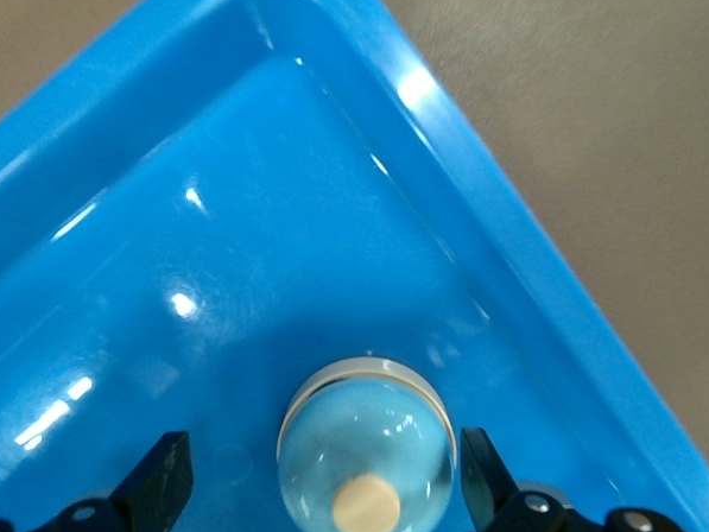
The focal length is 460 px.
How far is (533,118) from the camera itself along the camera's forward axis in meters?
0.164

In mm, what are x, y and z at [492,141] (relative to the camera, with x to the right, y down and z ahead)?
(50, -45, 165)

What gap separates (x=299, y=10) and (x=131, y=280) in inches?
4.36

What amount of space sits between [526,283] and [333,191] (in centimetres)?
7.3

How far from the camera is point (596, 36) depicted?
161 millimetres

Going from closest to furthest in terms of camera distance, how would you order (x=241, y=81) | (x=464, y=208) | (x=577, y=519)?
(x=577, y=519) < (x=464, y=208) < (x=241, y=81)

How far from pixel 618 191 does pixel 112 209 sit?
0.184 meters

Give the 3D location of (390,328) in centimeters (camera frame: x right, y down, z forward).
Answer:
(1.3, 2.3, 17.1)

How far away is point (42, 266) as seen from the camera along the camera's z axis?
16.9 cm

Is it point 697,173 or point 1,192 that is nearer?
point 1,192

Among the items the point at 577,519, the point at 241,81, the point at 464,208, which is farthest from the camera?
the point at 241,81

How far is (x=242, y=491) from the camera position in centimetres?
18.0

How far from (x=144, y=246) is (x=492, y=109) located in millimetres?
136

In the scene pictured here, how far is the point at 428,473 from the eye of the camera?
0.464 feet

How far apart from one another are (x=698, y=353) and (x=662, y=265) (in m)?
0.037

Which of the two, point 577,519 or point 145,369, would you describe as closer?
point 577,519

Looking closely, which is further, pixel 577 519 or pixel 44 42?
pixel 44 42

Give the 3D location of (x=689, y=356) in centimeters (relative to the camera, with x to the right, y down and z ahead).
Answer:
(12.7, 3.5, 17.3)

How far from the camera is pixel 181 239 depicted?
0.168m

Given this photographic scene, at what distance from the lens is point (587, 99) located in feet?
0.536

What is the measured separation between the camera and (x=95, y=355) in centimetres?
17.4

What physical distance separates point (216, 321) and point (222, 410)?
0.035 m

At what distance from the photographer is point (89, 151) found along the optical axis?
5.80 inches
